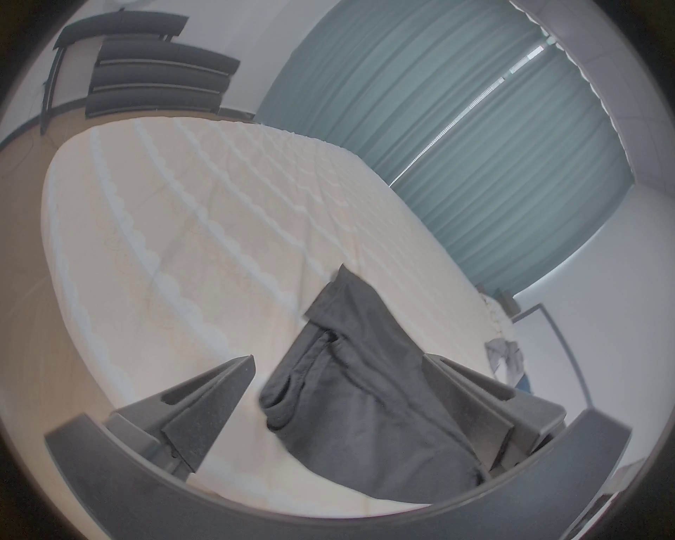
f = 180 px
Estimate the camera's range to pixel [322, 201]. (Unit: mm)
359 mm

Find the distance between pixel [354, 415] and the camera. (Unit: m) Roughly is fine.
0.14 m

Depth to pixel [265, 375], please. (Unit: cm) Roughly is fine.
13 cm

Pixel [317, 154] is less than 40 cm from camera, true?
No

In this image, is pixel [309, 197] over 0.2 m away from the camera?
Yes

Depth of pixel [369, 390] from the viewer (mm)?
165 mm

